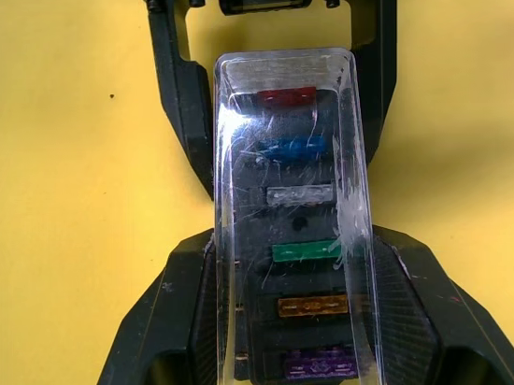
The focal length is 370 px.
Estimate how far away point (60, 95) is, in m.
0.147
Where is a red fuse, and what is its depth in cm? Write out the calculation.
Location: (300, 95)
Opposite edges: (259, 99), (315, 95)
Size in the image = sqrt((315 - 259)**2 + (99 - 95)**2) = 56 px
Real size ~ 1.5 cm
Depth = focal length * real size / size in the image = 370 * 1.5 / 56 = 9.9 cm
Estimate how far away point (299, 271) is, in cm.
9.1
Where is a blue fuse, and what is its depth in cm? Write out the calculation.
Location: (298, 149)
Opposite edges: (259, 151), (325, 147)
Size in the image = sqrt((325 - 259)**2 + (151 - 147)**2) = 66 px
Real size ~ 1.8 cm
Depth = focal length * real size / size in the image = 370 * 1.8 / 66 = 10.1 cm
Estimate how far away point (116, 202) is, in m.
0.137
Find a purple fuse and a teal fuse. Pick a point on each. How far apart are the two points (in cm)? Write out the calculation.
Purple fuse: at (321, 363), depth ~ 8.7 cm
Teal fuse: at (323, 249), depth ~ 9.1 cm
Difference across the image ~ 2.7 cm
Depth difference = 9.1 - 8.7 = 0.4 cm
Total distance = sqrt(difference across the image**2 + depth difference**2) = sqrt(2.7**2 + 0.4**2) = 2.7 cm
